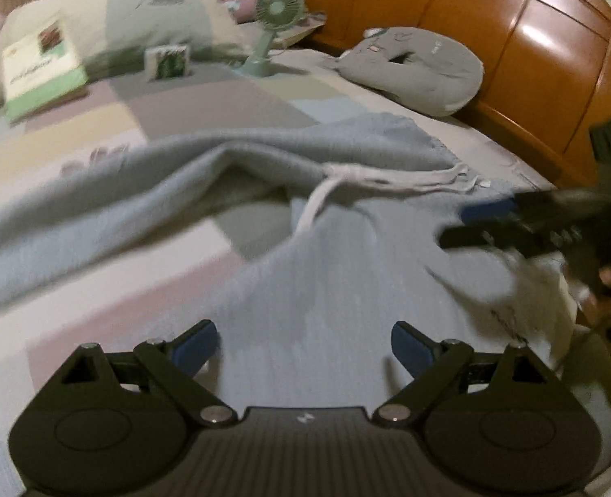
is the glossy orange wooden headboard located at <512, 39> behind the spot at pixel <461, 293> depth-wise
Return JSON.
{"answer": true}
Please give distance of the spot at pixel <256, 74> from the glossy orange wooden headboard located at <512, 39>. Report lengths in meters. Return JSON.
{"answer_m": 0.658}
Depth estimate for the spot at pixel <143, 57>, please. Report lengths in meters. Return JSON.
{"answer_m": 0.474}
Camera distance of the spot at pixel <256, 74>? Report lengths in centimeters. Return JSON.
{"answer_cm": 54.5}
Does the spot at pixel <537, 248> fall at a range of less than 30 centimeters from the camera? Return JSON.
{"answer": true}
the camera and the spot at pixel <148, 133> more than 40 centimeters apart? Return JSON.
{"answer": false}
